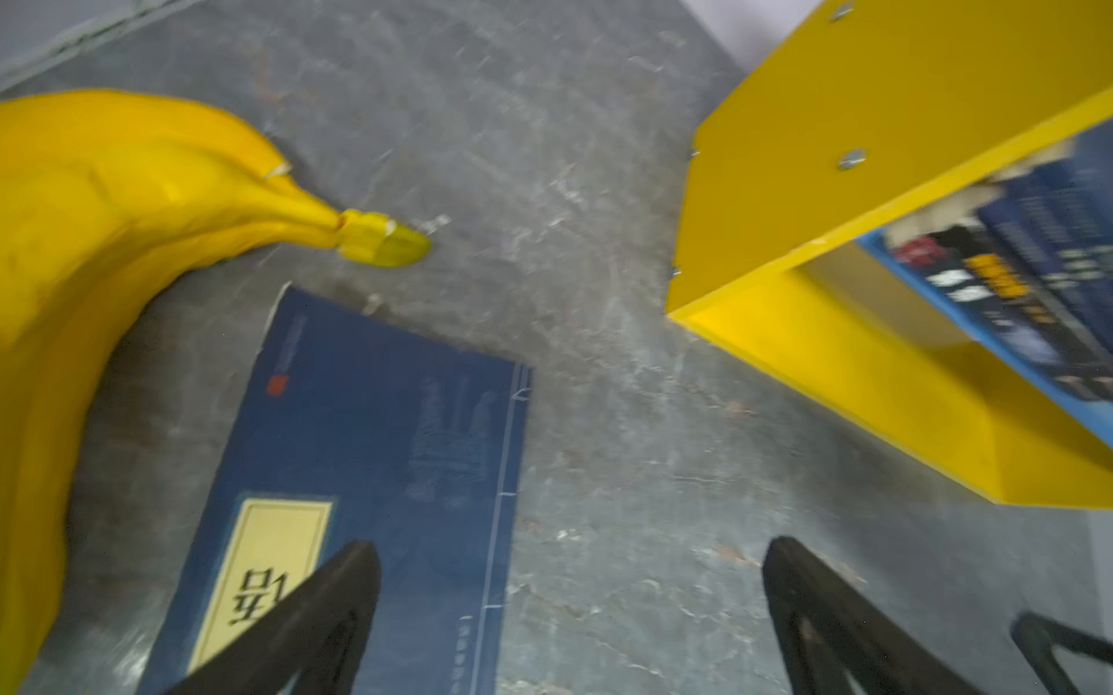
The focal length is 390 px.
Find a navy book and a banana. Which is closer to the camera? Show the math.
Navy book: pixel (373, 450), depth ≈ 17.6 cm
Banana: pixel (145, 186), depth ≈ 13.4 cm
Compare the depths: 13.4 < 17.6
Answer: banana
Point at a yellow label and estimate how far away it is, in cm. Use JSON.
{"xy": [272, 553], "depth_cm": 14.8}
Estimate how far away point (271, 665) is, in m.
0.066
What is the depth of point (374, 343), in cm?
18.1
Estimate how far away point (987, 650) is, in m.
0.389
